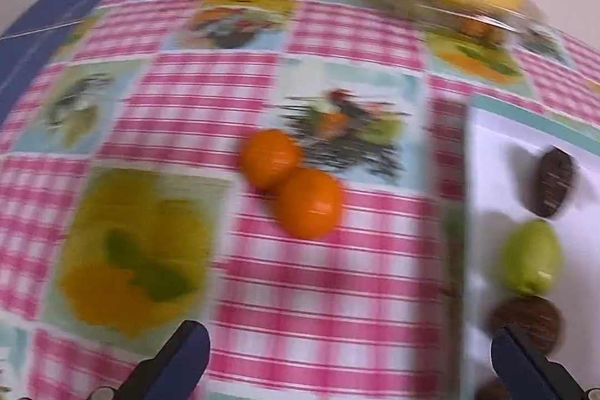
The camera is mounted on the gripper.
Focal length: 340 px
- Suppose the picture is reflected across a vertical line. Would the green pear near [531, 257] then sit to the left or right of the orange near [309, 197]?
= left
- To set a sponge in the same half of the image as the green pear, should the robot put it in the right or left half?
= right
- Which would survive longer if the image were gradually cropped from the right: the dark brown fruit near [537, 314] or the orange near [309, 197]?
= the orange
